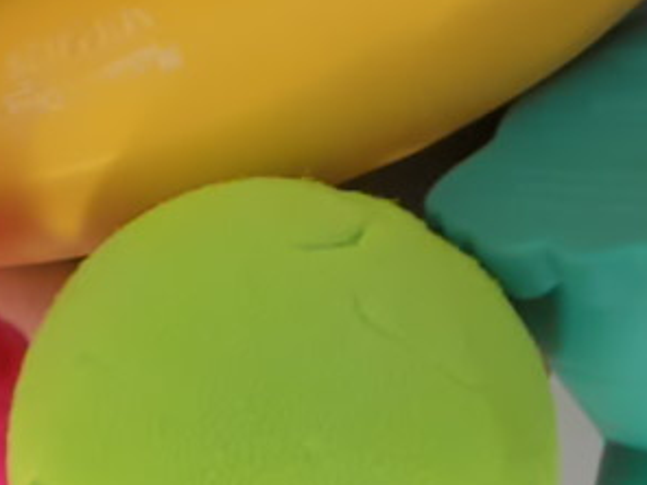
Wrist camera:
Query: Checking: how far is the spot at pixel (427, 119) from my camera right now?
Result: 13.5 cm, roughly.
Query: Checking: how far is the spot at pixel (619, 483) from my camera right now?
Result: 14.3 cm, roughly.
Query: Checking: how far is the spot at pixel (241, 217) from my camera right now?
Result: 11.1 cm, roughly.
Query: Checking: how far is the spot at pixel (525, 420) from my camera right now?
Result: 10.9 cm, roughly.
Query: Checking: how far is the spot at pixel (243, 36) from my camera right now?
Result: 12.6 cm, roughly.
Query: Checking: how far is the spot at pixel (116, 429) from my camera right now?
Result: 10.3 cm, roughly.
